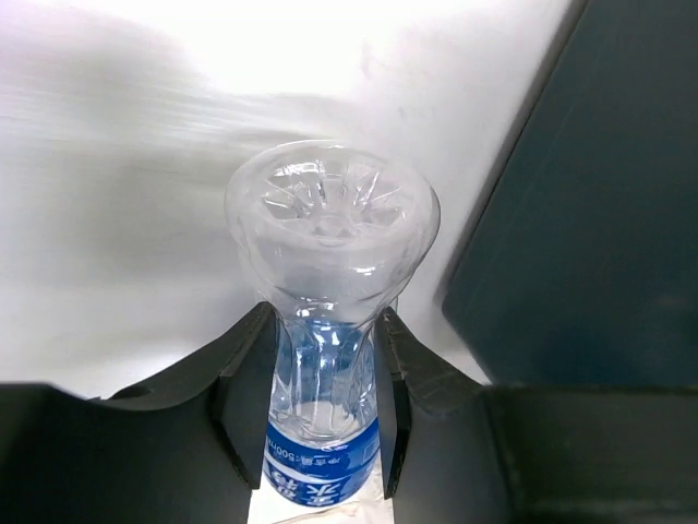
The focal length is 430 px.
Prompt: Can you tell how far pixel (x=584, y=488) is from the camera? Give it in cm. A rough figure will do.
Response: 3 centimeters.

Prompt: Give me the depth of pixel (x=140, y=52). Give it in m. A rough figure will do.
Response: 0.15 meters.

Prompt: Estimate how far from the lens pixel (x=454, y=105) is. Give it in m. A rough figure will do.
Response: 0.21 meters.

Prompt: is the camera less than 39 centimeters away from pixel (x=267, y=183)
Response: Yes.

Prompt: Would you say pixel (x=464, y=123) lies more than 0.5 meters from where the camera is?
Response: No.

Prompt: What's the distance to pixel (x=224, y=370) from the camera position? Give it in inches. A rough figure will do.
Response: 3 inches.

